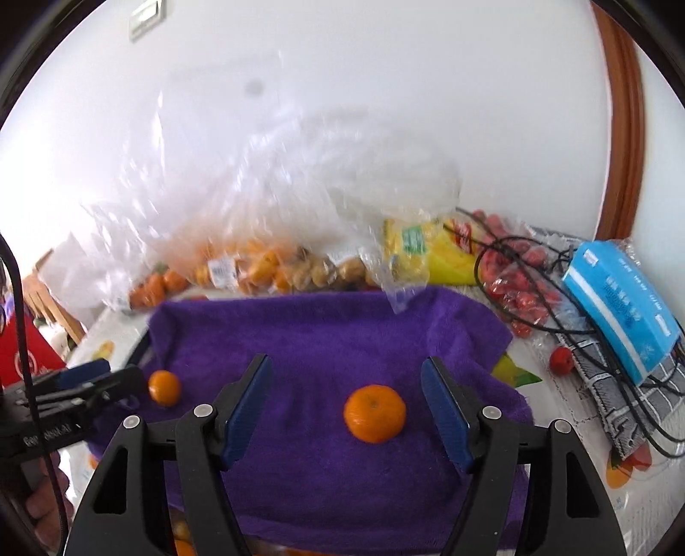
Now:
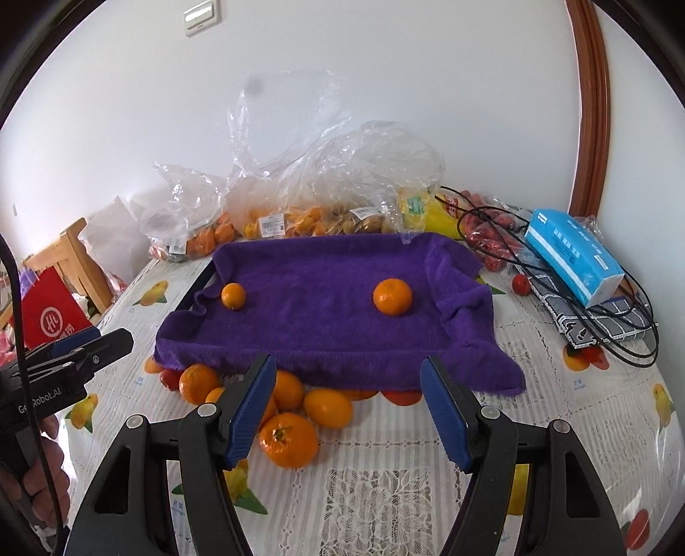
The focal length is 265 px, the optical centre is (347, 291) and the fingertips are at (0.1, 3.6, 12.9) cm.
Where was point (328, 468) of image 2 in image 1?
out of view
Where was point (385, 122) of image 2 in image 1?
[351, 110]
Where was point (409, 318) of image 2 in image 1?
[401, 442]
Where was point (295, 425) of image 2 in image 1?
out of view
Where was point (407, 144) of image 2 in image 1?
[400, 151]
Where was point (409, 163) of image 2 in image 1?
[404, 181]
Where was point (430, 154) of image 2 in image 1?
[439, 168]
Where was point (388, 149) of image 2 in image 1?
[372, 160]
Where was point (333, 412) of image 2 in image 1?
out of view
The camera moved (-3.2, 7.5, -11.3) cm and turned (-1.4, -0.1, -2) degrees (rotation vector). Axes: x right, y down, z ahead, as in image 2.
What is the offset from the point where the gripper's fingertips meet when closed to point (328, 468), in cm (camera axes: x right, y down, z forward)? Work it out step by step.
Match in image 1: out of view, so can't triangulate
Depth ~ 16.9 cm
Right of the camera ~ -1.4 cm
Down from the camera ~ 13.6 cm
From the fingertips = (right, down, depth) - fingertips = (-1.4, 13.6, 16.9) - (0.1, 3.6, 12.9) = (-1.5, 10.0, 4.0) cm
Would the fingertips close on that exact spot? no
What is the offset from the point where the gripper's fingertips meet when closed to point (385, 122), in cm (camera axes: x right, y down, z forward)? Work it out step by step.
Match in image 1: (351, 110)
Lens distortion: too large to triangulate
Depth ~ 21.5 cm
Right of the camera ~ 3.6 cm
Down from the camera ~ -16.3 cm
From the fingertips = (right, down, depth) - fingertips = (3.6, -16.3, 21.5) - (0.1, 3.6, 12.9) = (3.5, -19.9, 8.6) cm
Would the fingertips close on that exact spot? no
